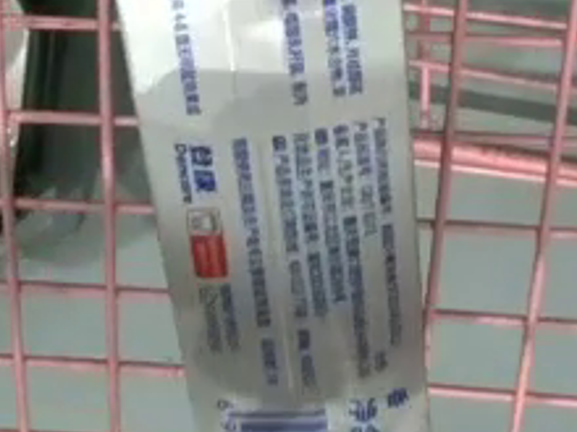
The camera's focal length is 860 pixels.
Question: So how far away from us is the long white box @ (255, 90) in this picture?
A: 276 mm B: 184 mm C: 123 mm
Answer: C: 123 mm

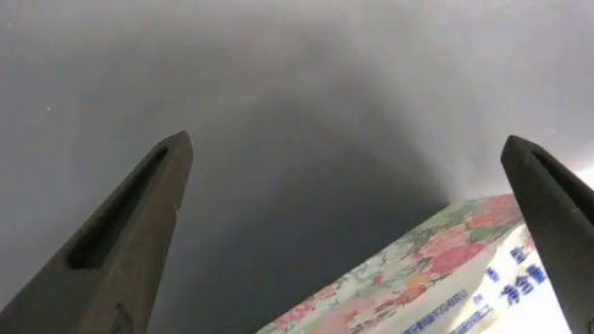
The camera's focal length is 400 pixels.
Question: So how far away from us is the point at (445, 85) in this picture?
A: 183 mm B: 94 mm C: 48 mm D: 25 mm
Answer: A: 183 mm

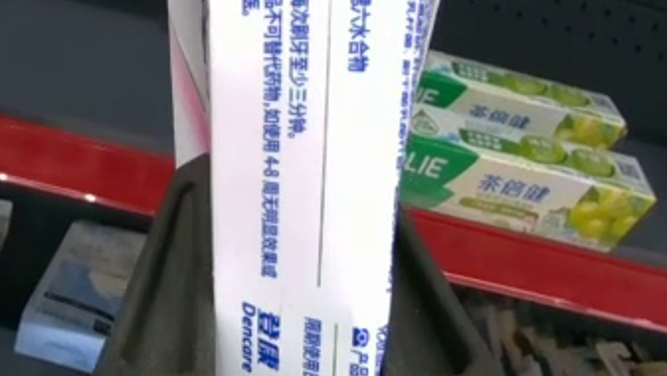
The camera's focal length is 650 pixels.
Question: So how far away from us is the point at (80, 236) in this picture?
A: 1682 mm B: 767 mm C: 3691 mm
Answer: B: 767 mm

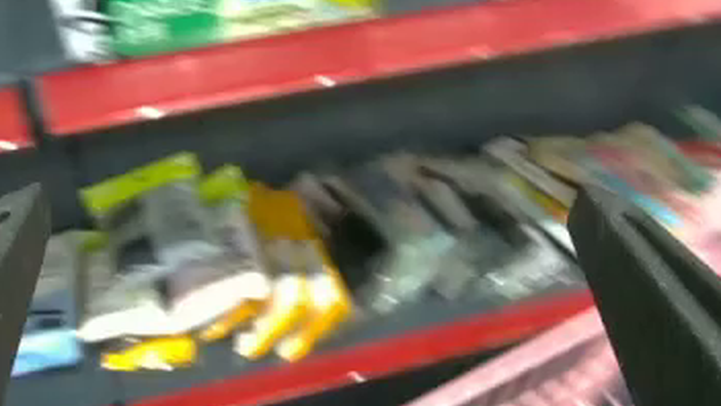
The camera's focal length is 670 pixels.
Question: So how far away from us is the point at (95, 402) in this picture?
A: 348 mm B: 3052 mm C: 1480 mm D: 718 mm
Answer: D: 718 mm

